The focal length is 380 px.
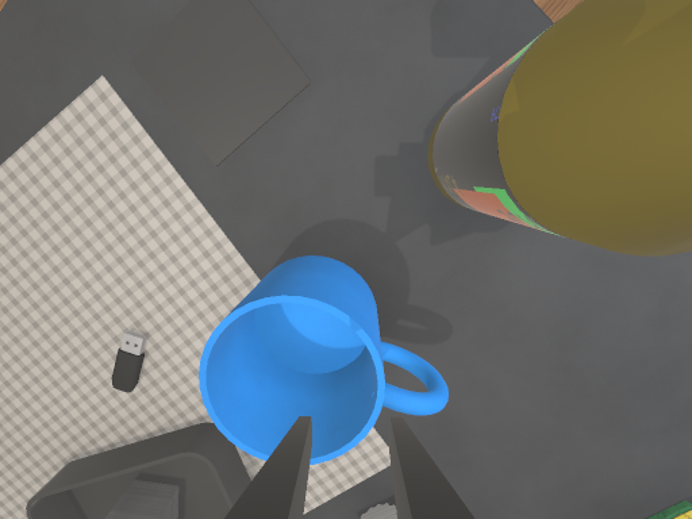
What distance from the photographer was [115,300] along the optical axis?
0.236m

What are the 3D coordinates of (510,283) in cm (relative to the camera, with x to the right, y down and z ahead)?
(9.7, 1.4, 22.4)

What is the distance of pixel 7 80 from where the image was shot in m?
0.212

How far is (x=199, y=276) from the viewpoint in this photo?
0.230 m

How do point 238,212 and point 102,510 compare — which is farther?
point 102,510

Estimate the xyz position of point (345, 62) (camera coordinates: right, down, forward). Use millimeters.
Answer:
(0, -105, 203)

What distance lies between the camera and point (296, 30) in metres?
0.200

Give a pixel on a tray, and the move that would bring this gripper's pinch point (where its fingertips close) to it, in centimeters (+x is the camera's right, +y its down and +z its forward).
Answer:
(145, 453), offset (-12.7, 7.5, 13.3)

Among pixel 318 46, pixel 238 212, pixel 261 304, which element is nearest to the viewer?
pixel 261 304

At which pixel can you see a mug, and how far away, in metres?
[307, 362], 0.235 metres

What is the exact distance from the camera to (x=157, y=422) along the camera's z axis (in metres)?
0.253

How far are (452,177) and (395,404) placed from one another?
102mm

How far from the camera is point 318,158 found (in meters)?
0.214

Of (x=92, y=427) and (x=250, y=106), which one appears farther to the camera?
(x=92, y=427)

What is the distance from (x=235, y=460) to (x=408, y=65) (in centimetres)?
26.2

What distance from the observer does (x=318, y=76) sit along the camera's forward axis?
0.204m

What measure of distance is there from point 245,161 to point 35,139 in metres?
0.121

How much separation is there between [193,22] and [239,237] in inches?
4.55

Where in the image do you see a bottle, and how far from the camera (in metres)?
[583,131], 0.073 metres

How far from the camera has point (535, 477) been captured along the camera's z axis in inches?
9.89

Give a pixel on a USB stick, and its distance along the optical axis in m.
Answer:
(129,362), 0.236 m
